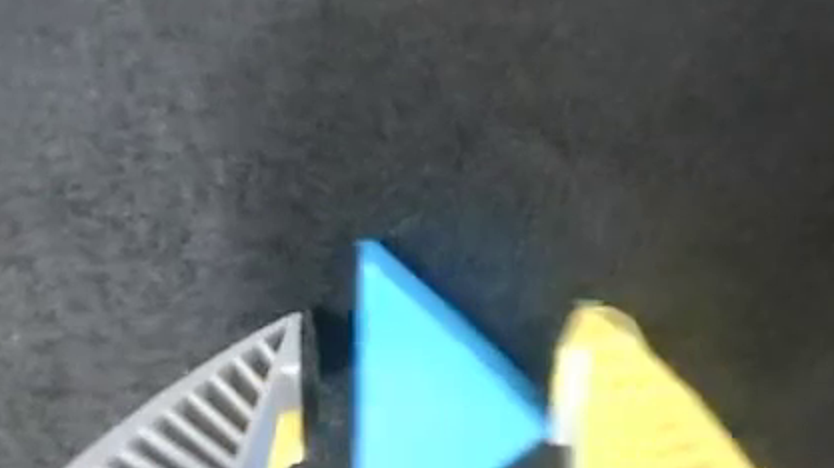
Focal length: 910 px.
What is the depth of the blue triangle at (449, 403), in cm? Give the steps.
Physical size: about 2.3 cm
Opposite edges: (350, 402), (544, 405)
Apparent size = sqrt((544 - 350)^2 + (405 - 402)^2) = 194 px
Depth = focal length * physical size / apparent size = 910 * 2.3 / 194 = 10.8 cm
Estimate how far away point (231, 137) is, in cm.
9.2
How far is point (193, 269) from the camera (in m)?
0.10
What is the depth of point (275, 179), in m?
0.09
